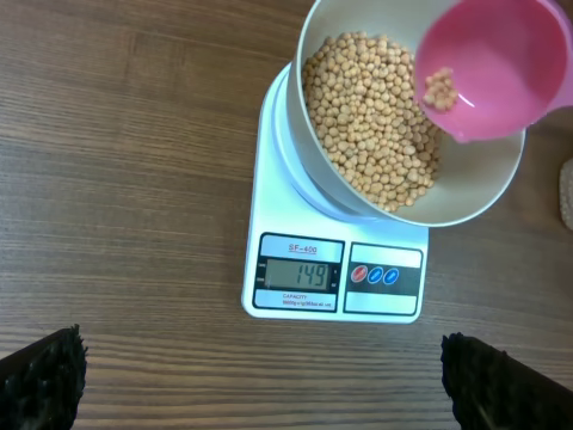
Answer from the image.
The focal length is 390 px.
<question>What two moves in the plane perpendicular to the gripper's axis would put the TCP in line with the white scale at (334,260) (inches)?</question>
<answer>Right by 1.8 in and down by 3.5 in</answer>
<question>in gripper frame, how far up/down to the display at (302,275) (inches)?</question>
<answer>Down by 3.7 in</answer>
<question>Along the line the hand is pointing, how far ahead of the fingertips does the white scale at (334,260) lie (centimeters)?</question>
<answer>~18.0 cm</answer>
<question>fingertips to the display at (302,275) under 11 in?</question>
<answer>Yep</answer>
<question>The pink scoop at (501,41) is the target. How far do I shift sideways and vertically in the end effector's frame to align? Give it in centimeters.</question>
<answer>Right by 11.6 cm and up by 6.6 cm</answer>
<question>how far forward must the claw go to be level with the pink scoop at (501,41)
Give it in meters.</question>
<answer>~0.143 m</answer>
